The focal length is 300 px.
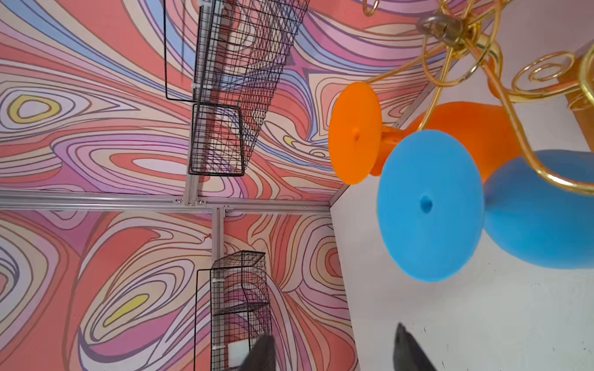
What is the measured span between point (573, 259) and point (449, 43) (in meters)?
0.146

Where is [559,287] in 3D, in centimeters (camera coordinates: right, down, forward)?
(35.5, 12.9, 36.5)

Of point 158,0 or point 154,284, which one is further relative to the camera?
point 154,284

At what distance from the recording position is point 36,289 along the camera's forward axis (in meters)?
0.758

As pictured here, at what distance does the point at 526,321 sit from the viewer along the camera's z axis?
0.404m

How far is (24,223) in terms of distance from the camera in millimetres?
812

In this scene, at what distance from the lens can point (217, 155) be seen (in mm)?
798

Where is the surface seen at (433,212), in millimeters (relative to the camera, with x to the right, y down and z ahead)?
(72, 13, 148)

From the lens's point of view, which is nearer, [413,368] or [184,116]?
[413,368]

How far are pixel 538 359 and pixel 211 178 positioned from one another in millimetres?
803

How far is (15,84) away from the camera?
580mm

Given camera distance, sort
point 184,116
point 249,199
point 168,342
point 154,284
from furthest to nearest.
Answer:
point 249,199, point 154,284, point 168,342, point 184,116

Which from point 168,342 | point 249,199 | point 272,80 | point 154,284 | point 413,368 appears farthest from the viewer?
point 249,199

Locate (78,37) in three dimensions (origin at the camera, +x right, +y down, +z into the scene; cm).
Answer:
(-34.6, -22.4, 51.5)

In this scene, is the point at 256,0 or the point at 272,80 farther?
the point at 272,80

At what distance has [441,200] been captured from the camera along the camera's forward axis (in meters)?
0.143

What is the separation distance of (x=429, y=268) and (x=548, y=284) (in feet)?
1.233

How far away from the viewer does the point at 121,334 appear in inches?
29.99

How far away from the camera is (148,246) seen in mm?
868

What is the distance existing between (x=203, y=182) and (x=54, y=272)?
0.385 m

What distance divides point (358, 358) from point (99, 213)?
0.831 meters

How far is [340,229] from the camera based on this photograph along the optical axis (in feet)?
3.166

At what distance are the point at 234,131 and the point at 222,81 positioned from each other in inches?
5.93
